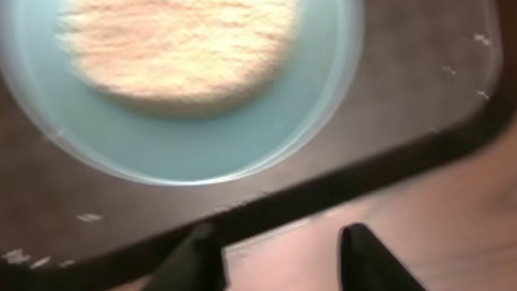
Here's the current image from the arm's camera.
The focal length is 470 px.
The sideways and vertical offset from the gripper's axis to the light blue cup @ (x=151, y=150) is 49 millimeters to the left and 36 millimeters down.
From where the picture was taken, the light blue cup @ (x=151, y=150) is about 188 millimeters away.
